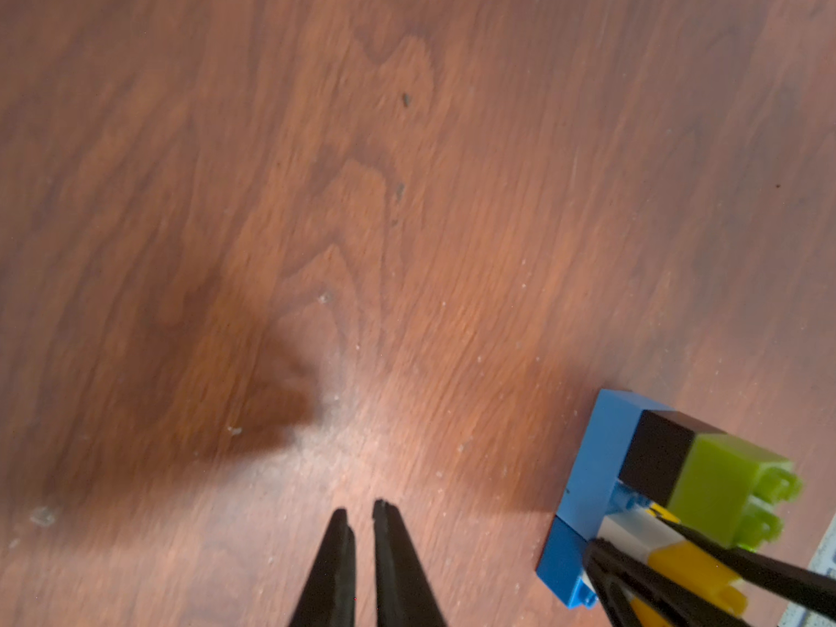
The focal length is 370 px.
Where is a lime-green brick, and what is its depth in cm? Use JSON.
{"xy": [733, 483], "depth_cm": 13.3}
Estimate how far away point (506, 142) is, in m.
0.115
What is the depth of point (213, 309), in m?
0.090
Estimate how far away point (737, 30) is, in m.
0.150
